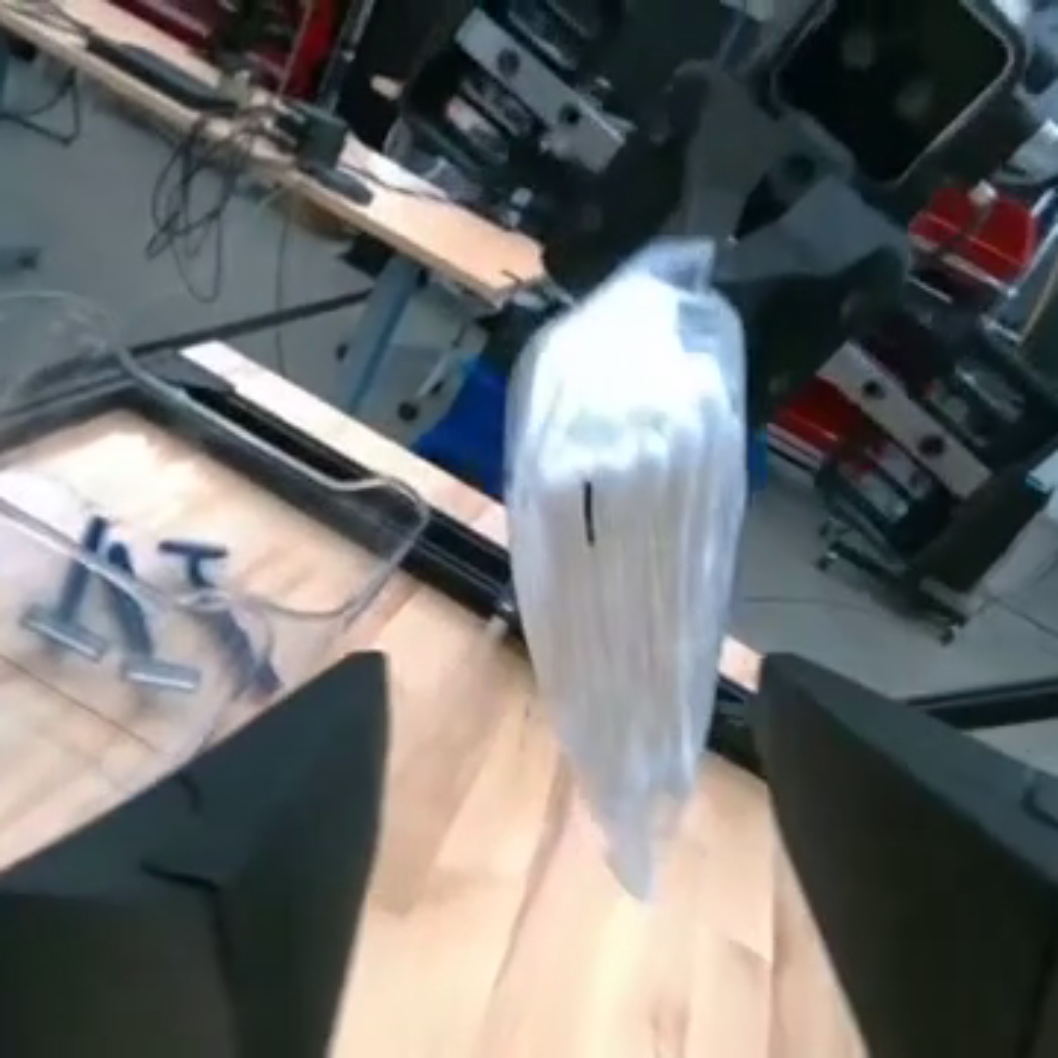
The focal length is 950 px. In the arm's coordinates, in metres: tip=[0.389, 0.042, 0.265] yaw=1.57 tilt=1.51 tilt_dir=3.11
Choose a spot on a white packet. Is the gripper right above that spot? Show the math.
White packet: pixel (624, 430)
Where the gripper would land: below the image
Offset right in the image ≈ -0.003 m
Offset up in the image ≈ 0.032 m
Image right, in the arm's axes = (cos(yaw), sin(yaw)) = (cos(1.57), sin(1.57)) = (0.001, 1.000)
Image up, in the arm's axes = (-sin(yaw), cos(yaw)) = (-1.000, 0.001)
Move = offset right × image right + offset up × image up = -0.003 × (0.001, 1.000) + 0.032 × (-1.000, 0.001) = (-0.032, -0.003) m
Goal = tip + move = (0.389, 0.042) + (-0.032, -0.003) = (0.357, 0.039) m
Distance to move = √((-0.032)² + (-0.003)²) = 0.032 m
Lined up (within 0.02 m)? 0.032 ≥ 0.02, so no
